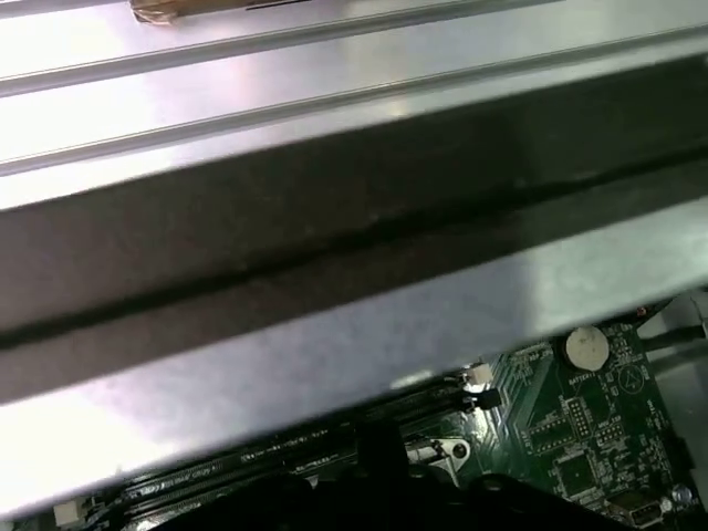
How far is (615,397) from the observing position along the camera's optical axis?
0.19 metres

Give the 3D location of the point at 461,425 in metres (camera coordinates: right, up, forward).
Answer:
(0.045, -0.063, 0.177)

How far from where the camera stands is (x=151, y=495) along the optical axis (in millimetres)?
158

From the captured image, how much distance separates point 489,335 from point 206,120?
212 millimetres

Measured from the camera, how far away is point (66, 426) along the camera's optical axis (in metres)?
0.03

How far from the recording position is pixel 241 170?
0.03 meters

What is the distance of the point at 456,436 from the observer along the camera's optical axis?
0.18 meters

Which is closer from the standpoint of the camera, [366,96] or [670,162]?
[670,162]

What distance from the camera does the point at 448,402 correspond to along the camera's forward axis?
17.6 centimetres

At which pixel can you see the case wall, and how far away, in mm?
[332,253], 29 mm

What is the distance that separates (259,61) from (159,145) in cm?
6.5

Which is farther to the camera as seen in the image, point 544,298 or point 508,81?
point 508,81

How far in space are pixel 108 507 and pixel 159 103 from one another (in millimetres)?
173

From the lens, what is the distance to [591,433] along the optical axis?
0.605ft

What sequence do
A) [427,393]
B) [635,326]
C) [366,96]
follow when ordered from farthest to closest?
1. [366,96]
2. [635,326]
3. [427,393]

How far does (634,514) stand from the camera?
16.8 cm

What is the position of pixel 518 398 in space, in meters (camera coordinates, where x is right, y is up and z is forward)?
(0.070, -0.054, 0.183)

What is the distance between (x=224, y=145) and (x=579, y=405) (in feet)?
0.65
